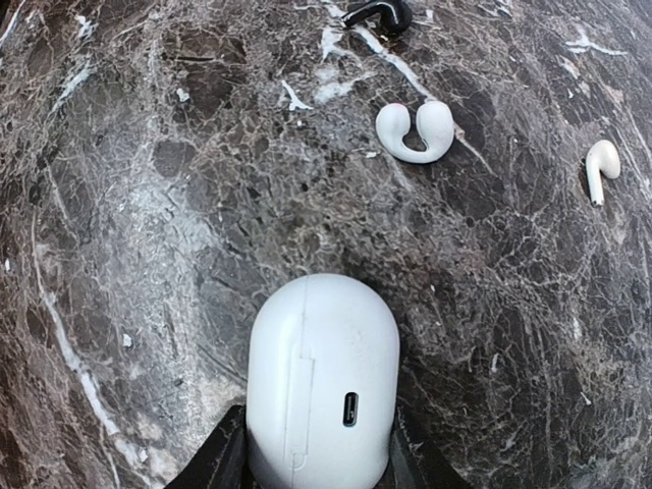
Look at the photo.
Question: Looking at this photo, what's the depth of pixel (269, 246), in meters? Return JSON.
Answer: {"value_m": 0.112}

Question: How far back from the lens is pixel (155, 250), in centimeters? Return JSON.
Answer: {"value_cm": 11.1}

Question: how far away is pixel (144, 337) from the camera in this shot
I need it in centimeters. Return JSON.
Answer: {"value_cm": 10.4}

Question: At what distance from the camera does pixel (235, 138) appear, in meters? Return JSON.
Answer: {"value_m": 0.121}

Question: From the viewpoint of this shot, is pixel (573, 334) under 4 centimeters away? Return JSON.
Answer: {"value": false}

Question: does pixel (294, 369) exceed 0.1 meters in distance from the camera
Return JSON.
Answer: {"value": false}

